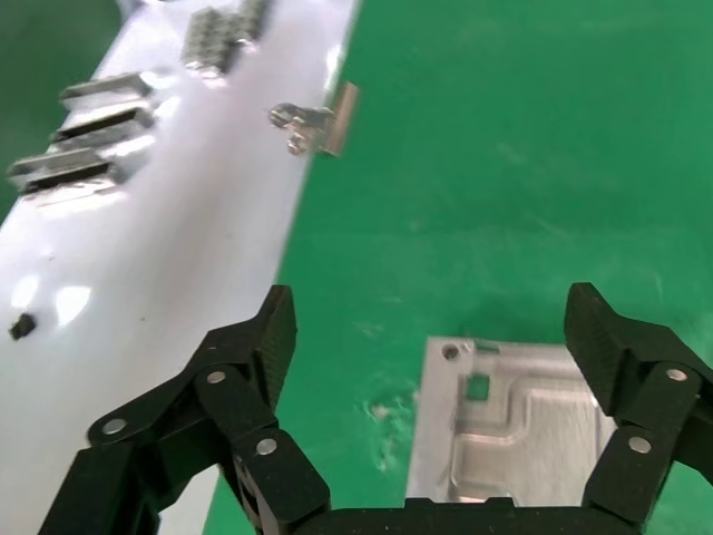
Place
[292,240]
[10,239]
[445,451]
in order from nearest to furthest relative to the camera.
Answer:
[445,451], [292,240], [10,239]

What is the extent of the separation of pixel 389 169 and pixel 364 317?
0.361ft

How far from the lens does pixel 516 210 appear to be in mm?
291

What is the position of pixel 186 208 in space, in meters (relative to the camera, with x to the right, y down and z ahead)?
(-0.179, -0.062, 0.532)

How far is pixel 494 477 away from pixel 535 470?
1.9cm

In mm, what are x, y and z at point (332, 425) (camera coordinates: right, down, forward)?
(-12, 85, 261)

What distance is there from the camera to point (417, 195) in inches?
12.53

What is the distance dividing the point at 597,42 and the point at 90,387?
524 millimetres

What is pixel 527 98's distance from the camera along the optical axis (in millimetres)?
333

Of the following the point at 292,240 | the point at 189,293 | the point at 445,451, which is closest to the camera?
the point at 445,451

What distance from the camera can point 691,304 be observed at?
233 mm

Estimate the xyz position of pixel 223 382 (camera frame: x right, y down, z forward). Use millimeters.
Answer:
(-30, 26, 112)

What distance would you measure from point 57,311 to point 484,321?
47.0 cm

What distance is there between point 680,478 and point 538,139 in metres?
0.211

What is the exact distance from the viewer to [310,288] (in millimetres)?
307

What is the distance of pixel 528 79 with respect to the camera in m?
0.341

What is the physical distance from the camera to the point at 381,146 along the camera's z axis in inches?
13.73

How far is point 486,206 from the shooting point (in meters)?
0.298

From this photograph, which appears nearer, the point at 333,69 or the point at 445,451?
the point at 445,451

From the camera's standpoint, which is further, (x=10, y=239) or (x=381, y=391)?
(x=10, y=239)

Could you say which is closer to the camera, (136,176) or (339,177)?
(339,177)

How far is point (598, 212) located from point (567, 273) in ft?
0.148

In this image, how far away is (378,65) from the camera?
394mm
